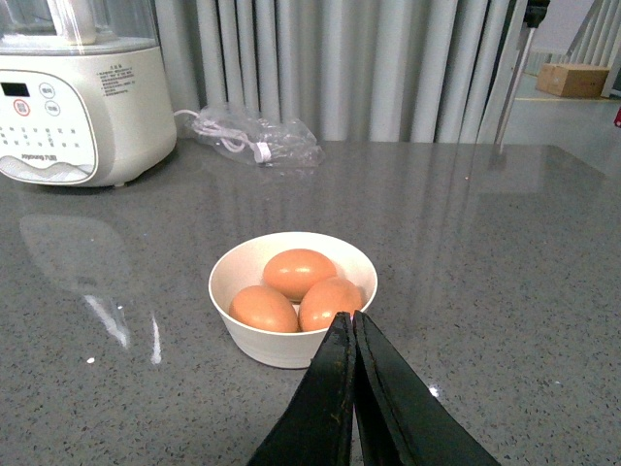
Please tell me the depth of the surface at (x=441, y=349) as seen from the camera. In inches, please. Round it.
11 in

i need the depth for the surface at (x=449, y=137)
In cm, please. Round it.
73 cm

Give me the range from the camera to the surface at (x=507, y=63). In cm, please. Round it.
67 cm

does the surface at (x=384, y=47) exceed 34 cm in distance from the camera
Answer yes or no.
Yes

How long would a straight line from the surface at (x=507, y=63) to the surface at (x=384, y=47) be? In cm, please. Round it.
22 cm

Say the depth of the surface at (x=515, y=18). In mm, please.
620 mm

